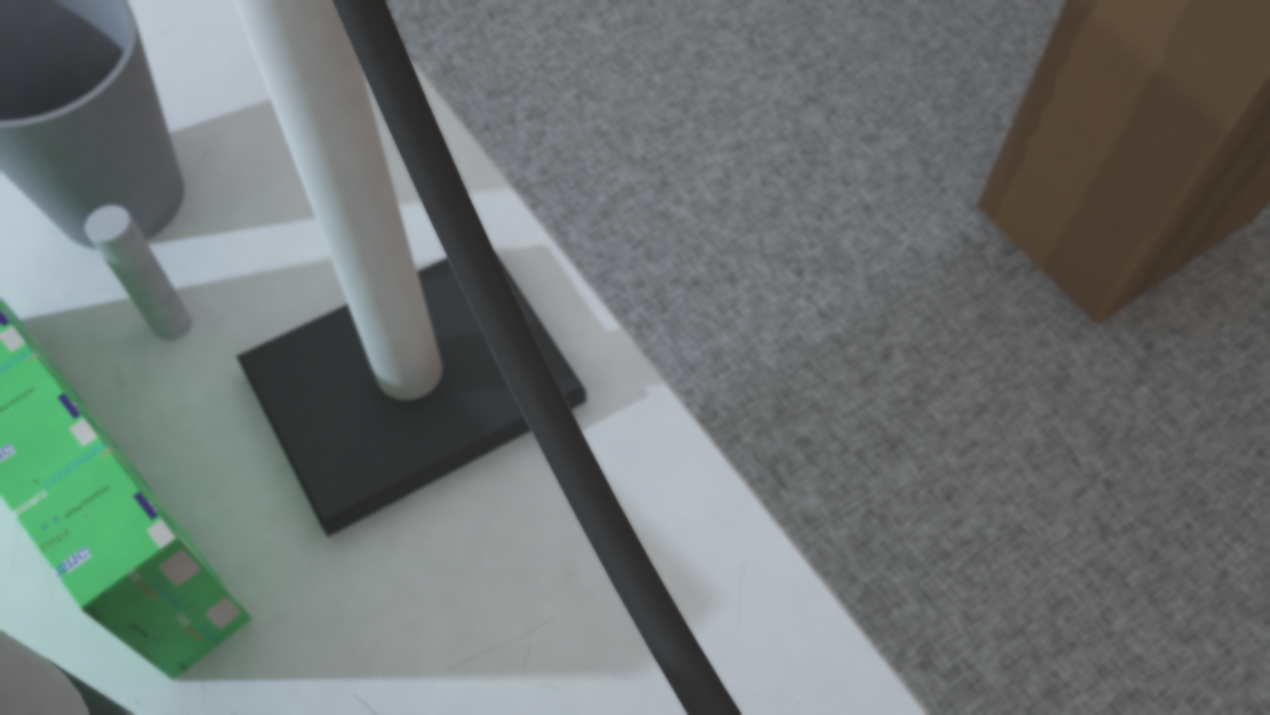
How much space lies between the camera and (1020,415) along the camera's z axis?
1.381 m

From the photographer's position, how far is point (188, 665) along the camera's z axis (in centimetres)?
46.0

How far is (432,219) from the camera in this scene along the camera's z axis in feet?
0.843

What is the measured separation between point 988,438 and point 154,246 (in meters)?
1.039

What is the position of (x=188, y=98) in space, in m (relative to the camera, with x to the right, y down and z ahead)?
(-0.231, -0.134, 0.607)

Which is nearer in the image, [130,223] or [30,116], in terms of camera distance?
[130,223]

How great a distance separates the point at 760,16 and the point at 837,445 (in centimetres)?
68.5

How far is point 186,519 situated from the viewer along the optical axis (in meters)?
0.494

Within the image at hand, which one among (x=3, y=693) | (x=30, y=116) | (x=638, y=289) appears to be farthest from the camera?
(x=638, y=289)

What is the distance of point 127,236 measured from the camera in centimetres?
47.2

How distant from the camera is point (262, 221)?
0.570 m

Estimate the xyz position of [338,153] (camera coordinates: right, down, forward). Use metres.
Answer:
(-0.092, -0.063, 0.364)

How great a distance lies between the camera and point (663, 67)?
5.396ft

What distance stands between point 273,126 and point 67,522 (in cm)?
26.8

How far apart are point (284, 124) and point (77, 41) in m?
0.240

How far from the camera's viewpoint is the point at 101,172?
1.662ft

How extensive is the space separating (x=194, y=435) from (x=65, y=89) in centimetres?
18.0

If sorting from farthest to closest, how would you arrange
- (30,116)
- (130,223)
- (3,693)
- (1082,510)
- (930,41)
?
(930,41)
(1082,510)
(30,116)
(130,223)
(3,693)

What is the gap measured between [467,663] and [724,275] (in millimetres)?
1048

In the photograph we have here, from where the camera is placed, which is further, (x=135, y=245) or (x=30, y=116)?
(x=30, y=116)

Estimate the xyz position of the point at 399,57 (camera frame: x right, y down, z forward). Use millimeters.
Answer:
(-49, -63, 245)

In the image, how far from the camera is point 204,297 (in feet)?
1.798
